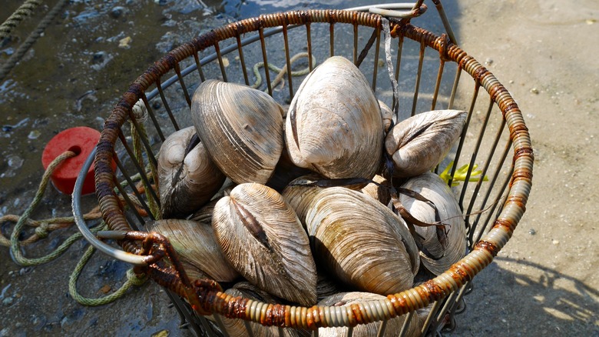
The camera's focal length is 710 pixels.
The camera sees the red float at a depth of 30.8 inches.
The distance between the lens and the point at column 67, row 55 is 39.0 inches.
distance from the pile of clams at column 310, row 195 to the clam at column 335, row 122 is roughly 2.5 inches
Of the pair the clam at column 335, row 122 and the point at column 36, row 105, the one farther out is the point at column 36, row 105.
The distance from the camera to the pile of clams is 23.1 inches.
